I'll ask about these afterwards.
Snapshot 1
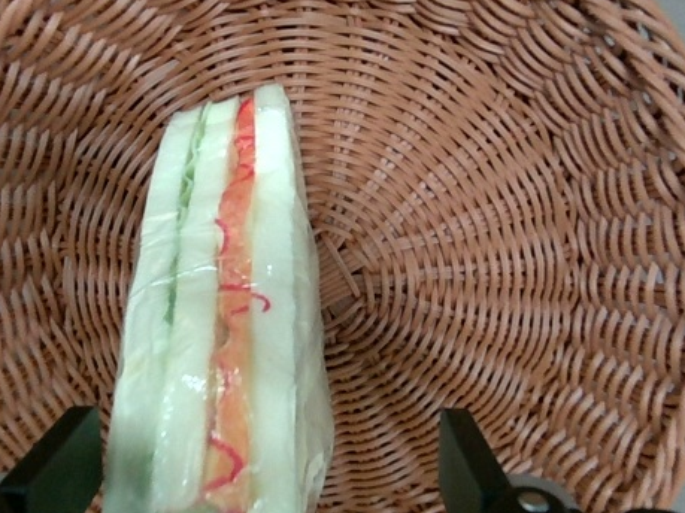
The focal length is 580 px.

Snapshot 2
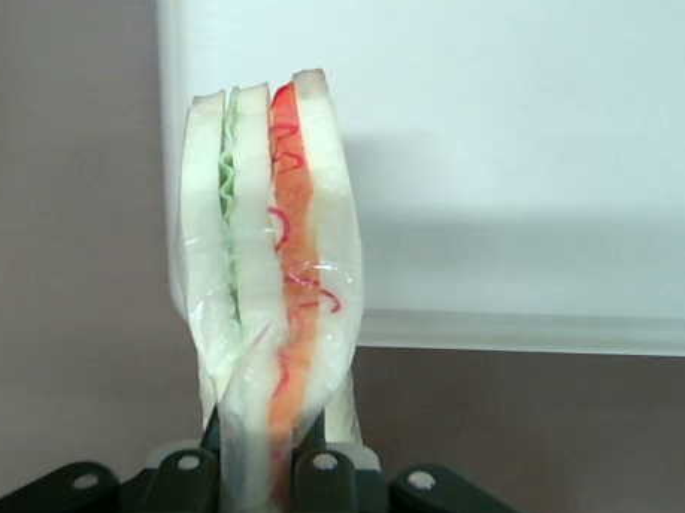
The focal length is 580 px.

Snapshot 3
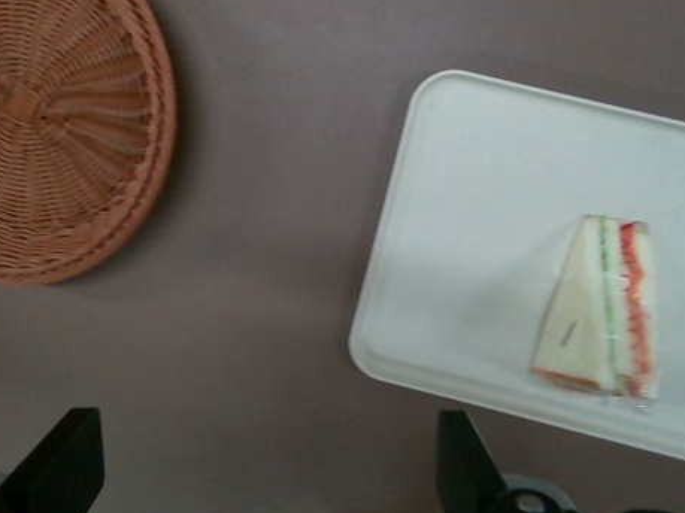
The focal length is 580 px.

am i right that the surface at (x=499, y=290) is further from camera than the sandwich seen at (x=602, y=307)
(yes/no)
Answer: yes
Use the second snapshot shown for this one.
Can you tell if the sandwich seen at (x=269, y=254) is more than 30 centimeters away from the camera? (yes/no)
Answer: no
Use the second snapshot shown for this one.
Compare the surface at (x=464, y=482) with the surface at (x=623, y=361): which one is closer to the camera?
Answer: The surface at (x=464, y=482) sits closer.
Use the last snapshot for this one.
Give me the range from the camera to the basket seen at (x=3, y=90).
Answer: It's 47.4 centimeters away.
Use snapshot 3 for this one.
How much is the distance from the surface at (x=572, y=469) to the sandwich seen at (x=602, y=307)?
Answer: Looks like 17.7 centimeters.
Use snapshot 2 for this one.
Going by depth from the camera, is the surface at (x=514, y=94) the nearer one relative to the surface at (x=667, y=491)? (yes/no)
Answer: yes
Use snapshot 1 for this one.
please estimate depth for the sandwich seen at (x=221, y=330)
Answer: 15.3 centimeters.
